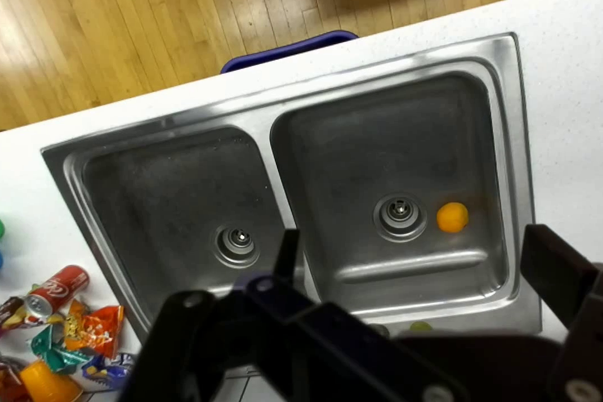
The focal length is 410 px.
The real width of the can is roughly 55 mm.
